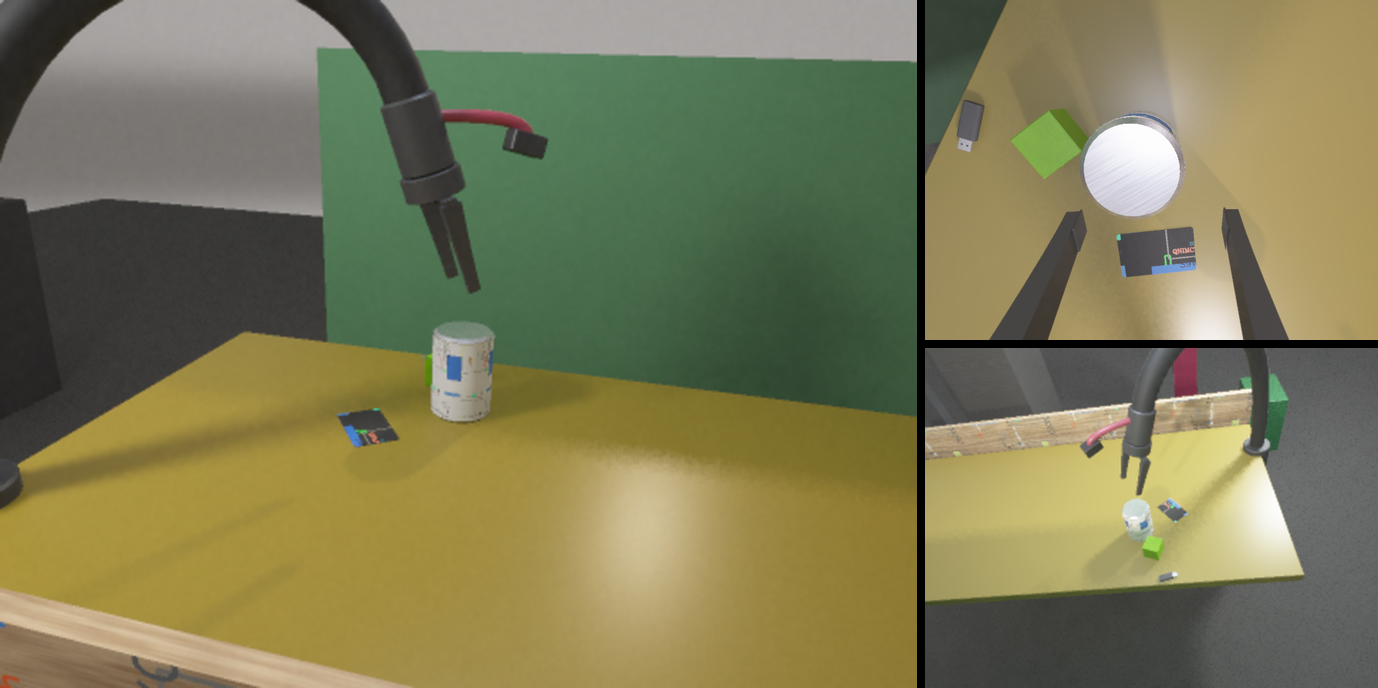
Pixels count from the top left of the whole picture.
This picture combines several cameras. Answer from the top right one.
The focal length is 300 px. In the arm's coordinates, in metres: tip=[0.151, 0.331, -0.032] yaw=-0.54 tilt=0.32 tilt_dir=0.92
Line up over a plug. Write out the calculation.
Plug: at (969, 124)
Going straight down, the gripper lands at: (1157, 184)
Offset right in the picture ≈ -0.183 m
Offset up in the picture ≈ 0.035 m
Picture right, in the arm's axes = (cos(yaw), sin(yaw)) = (cos(-0.54), sin(-0.54)) = (0.858, -0.514)
Picture up, in the arm's axes = (-sin(yaw), cos(yaw)) = (0.514, 0.858)
Move = offset right × picture right + offset up × picture up = -0.183 × (0.858, -0.514) + 0.035 × (0.514, 0.858) = (-0.139, 0.124) m
Target = tip + move = (0.151, 0.331) + (-0.139, 0.124) = (0.012, 0.455) m
Distance to move = √((-0.139)² + 0.124²) = 0.186 m
Lined up before moving (within 0.02 m)? 0.186 ≥ 0.02, so no
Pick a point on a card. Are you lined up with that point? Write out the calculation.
Card: at (1157, 252)
Going straight down, the gripper lands at: (1157, 184)
Offset right in the picture ≈ -0.006 m
Offset up in the picture ≈ -0.112 m
Picture right, in the arm's axes = (cos(yaw), sin(yaw)) = (cos(-0.54), sin(-0.54)) = (0.858, -0.514)
Picture up, in the arm's axes = (-sin(yaw), cos(yaw)) = (0.514, 0.858)
Move = offset right × picture right + offset up × picture up = -0.006 × (0.858, -0.514) + (-0.112) × (0.514, 0.858) = (-0.063, -0.093) m
Target = tip + move = (0.151, 0.331) + (-0.063, -0.093) = (0.088, 0.238) m
Distance to move = √((-0.063)² + (-0.093)²) = 0.112 m
Lined up (within 0.02 m)? 0.112 ≥ 0.02, so no
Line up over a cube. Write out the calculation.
Cube: at (1051, 141)
Going straight down, the gripper lands at: (1157, 184)
Offset right in the picture ≈ -0.094 m
Offset up in the picture ≈ 0.021 m
Picture right, in the arm's axes = (cos(yaw), sin(yaw)) = (cos(-0.54), sin(-0.54)) = (0.858, -0.514)
Picture up, in the arm's axes = (-sin(yaw), cos(yaw)) = (0.514, 0.858)
Move = offset right × picture right + offset up × picture up = -0.094 × (0.858, -0.514) + 0.021 × (0.514, 0.858) = (-0.070, 0.066) m
Target = tip + move = (0.151, 0.331) + (-0.070, 0.066) = (0.081, 0.397) m
Distance to move = √((-0.070)² + 0.066²) = 0.096 m
Lined up before moving (within 0.02 m)? 0.096 ≥ 0.02, so no
